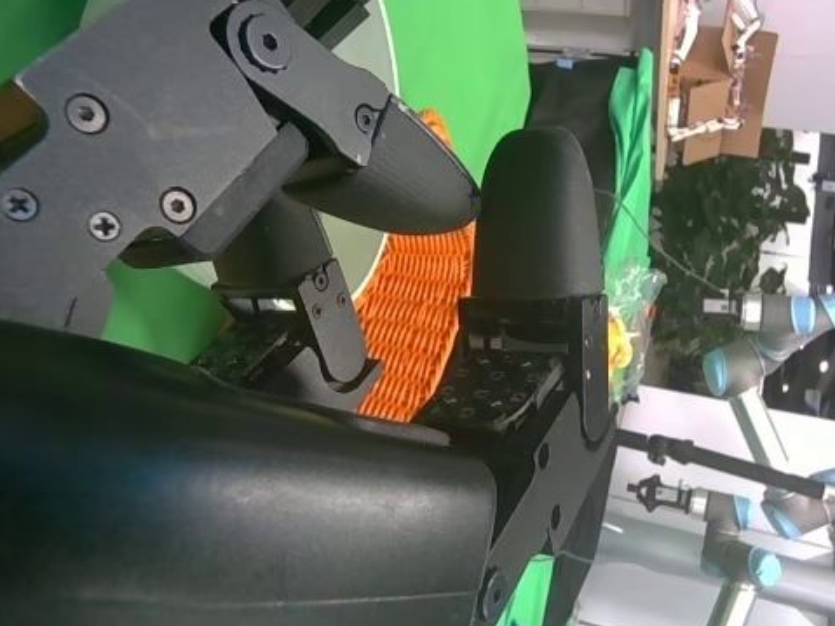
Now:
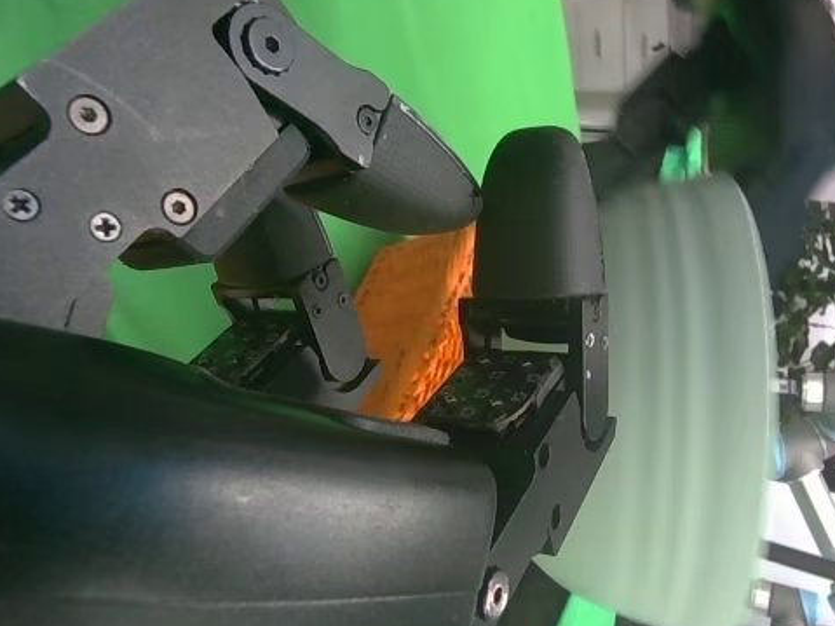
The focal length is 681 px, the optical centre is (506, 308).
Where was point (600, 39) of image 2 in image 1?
out of view
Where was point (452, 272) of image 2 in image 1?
hidden
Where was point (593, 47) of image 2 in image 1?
out of view
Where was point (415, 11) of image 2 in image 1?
out of view
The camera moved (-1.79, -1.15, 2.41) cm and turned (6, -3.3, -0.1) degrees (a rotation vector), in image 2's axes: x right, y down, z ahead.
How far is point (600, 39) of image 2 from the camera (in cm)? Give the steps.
Match in image 1: out of view, so can't triangulate
Depth by eye ≈ 205.4 cm
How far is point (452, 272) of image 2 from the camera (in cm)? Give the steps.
Match in image 1: hidden, so can't triangulate
Depth by eye ≈ 39.9 cm
